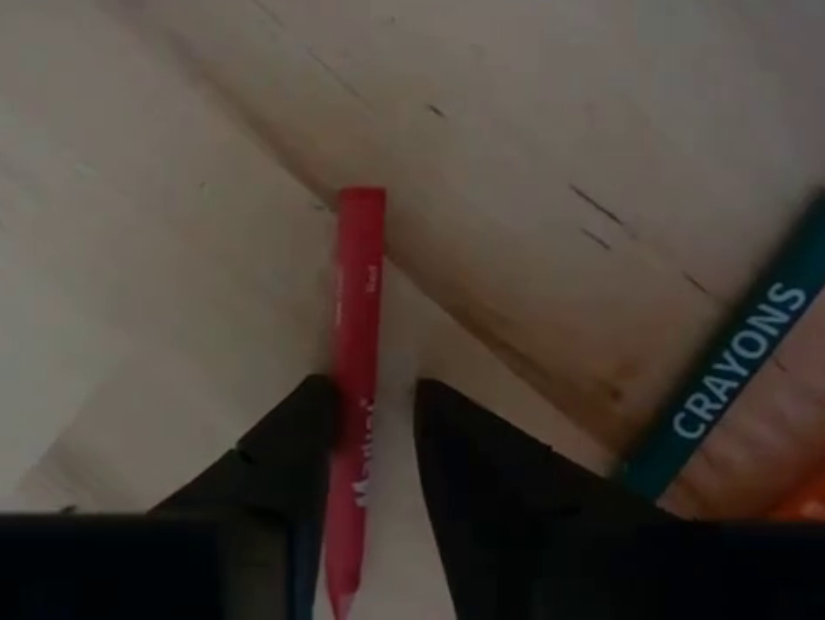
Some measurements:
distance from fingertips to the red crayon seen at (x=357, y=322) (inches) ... 0.8
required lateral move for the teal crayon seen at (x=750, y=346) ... right
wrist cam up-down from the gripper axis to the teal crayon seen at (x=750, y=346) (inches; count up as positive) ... 0.6
